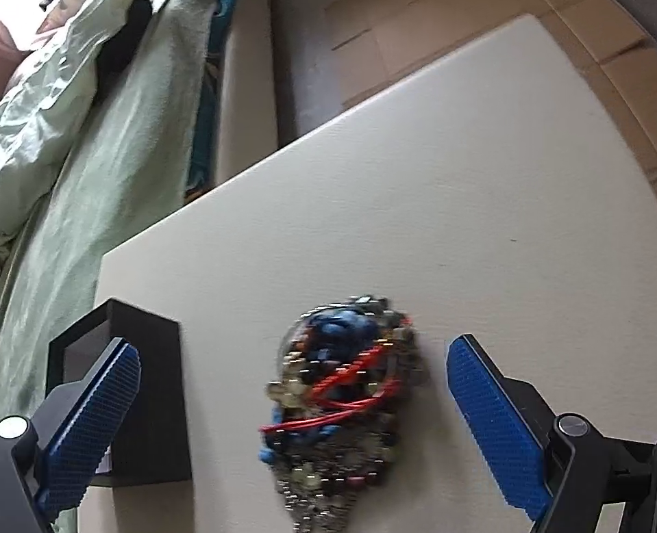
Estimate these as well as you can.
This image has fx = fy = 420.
Query: How far from the camera would you say point [505, 398] is? I need it in centimetres.
Result: 8.7 cm
Query: What's the depth of point [133, 84] in this frame? I need it in centimetres.
Result: 58.4 cm
Query: the depth at point [514, 66]? I need it in centimetres.
Result: 19.9 cm
Query: depth of point [481, 328]
I need it in centimetres.
Result: 17.2 cm
Query: Which is farther out, point [262, 8] or point [283, 517]?
Result: point [262, 8]
Query: Give me the range from the camera to point [353, 35]. I need it in centimetres.
Result: 103.0 cm
